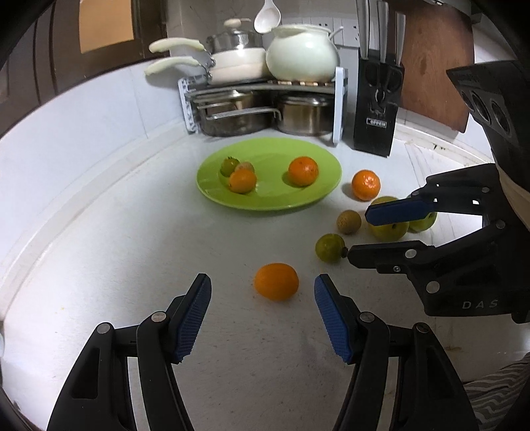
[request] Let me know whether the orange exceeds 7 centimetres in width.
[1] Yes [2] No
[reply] 2
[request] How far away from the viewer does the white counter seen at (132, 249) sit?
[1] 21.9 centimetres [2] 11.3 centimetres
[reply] 1
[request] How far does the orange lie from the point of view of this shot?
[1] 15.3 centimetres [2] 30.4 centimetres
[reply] 1
